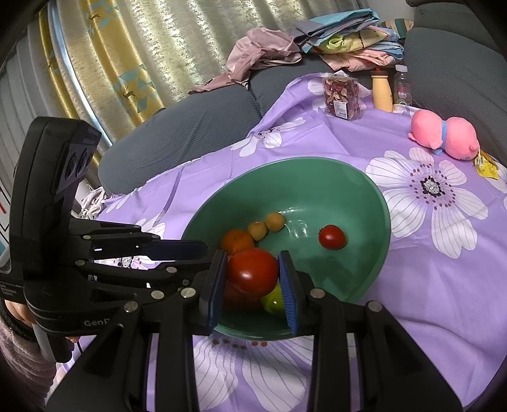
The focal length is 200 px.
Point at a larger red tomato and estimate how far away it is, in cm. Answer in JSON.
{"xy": [252, 269], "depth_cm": 10.4}
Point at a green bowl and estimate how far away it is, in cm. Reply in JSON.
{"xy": [316, 192], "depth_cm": 23.8}
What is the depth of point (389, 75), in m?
0.38
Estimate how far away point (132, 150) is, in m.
0.64
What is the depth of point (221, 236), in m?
0.25
